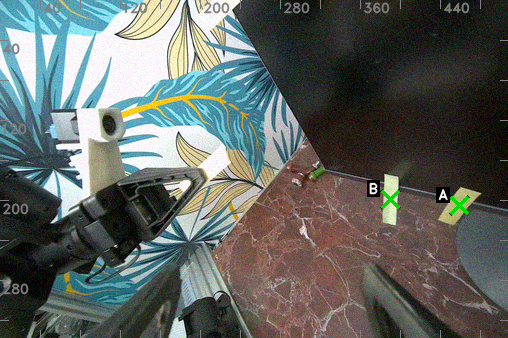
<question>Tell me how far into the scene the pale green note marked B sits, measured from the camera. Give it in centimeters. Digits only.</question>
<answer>30.8</answer>
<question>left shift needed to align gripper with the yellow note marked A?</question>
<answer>No</answer>
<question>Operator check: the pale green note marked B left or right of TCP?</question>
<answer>right</answer>
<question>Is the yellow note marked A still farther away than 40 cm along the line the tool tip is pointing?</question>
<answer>No</answer>
